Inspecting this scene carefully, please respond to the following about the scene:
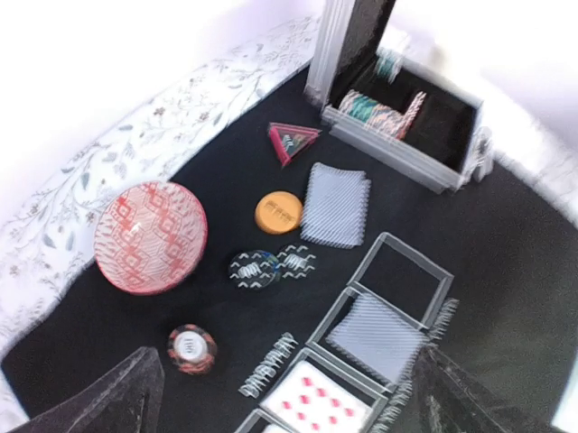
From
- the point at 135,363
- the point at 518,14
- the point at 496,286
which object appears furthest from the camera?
the point at 518,14

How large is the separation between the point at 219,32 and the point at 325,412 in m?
0.553

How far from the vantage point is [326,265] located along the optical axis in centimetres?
32.0

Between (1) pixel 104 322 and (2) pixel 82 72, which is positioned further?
(2) pixel 82 72

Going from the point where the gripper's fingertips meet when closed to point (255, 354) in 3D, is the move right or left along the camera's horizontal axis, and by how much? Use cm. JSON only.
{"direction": "left", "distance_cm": 3.1}

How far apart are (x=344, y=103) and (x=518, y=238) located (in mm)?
307

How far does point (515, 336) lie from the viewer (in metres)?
0.282

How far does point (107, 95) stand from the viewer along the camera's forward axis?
36.9 cm

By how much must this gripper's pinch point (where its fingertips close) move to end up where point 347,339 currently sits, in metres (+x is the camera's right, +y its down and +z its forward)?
(0.060, 0.074, 0.190)

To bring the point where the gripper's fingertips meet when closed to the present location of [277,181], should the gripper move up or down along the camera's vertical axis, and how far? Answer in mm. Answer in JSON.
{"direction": "up", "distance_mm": 89}

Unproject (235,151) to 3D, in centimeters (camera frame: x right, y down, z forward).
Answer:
(-6.5, -7.9, 38.5)

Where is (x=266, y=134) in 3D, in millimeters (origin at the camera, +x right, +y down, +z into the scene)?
(-26, -103, 399)

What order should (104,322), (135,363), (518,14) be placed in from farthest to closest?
(518,14) > (104,322) > (135,363)

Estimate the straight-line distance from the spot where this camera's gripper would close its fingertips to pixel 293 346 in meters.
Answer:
0.202

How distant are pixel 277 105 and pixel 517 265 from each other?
0.400 metres

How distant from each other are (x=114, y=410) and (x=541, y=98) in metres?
0.766

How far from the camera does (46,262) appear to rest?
305 millimetres

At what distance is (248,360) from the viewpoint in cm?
27.2

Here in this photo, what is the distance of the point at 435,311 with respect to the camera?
0.298 m

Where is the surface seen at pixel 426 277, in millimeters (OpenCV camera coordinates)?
(158, 73, 317)

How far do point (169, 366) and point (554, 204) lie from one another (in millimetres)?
588

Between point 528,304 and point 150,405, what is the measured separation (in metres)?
0.421

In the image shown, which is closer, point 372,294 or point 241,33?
point 372,294

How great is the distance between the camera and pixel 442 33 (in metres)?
0.430

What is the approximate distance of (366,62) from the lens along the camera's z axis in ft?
1.416

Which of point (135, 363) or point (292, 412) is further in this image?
point (292, 412)

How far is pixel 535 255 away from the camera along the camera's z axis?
33.1 cm
